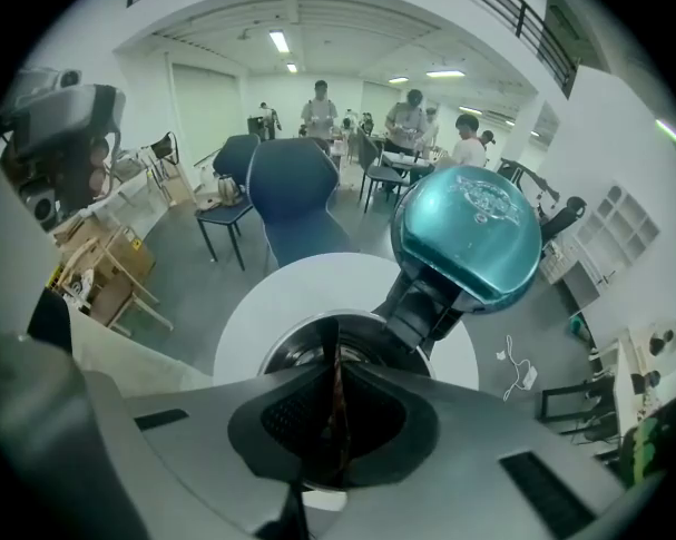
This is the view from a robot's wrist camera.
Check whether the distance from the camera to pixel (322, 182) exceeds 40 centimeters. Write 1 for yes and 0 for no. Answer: 1
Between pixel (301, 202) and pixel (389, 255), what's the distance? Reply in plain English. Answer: About 102.4 centimeters, straight-line.
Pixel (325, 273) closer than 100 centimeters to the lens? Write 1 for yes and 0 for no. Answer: 1
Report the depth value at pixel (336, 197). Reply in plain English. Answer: It's roughly 219.8 centimeters from the lens.
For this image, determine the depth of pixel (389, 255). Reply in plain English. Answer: Its depth is about 161.0 centimeters.
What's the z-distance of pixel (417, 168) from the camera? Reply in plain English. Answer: Close to 185.4 centimeters.
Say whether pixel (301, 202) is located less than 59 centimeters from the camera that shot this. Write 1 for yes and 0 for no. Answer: 0
